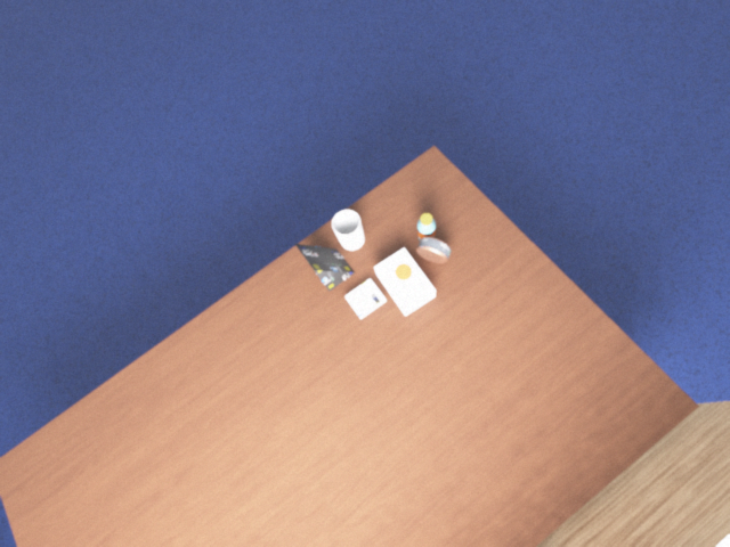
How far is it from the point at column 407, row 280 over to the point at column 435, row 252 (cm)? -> 9.9 cm
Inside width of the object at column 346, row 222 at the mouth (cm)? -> 6.9 cm
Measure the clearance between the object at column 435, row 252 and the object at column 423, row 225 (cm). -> 1.1 cm
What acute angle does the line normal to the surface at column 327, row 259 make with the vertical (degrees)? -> 63 degrees
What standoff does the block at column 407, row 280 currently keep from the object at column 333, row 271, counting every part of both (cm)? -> 5.9 cm
